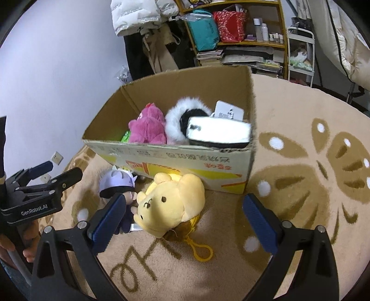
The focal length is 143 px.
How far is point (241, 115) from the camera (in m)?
0.169
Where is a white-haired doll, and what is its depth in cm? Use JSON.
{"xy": [118, 182], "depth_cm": 20.2}
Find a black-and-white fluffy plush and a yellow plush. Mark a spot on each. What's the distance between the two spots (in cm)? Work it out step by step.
Black-and-white fluffy plush: at (180, 120), depth ≈ 15.4 cm
Yellow plush: at (171, 201), depth ≈ 14.7 cm
Offset in the image plane ≈ 8.8 cm
Depth offset = 15.4 - 14.7 = 0.7 cm
Distance = sqrt(offset in the image plane^2 + depth offset^2) = sqrt(8.8^2 + 0.7^2) = 8.8 cm
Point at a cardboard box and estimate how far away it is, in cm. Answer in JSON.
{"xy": [185, 162], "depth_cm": 13.5}
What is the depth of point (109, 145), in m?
0.153
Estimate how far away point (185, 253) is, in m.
0.154
